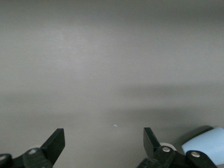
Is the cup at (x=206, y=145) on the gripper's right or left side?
right

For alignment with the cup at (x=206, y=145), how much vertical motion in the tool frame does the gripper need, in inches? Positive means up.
-3.8

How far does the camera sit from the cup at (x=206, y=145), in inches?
12.8

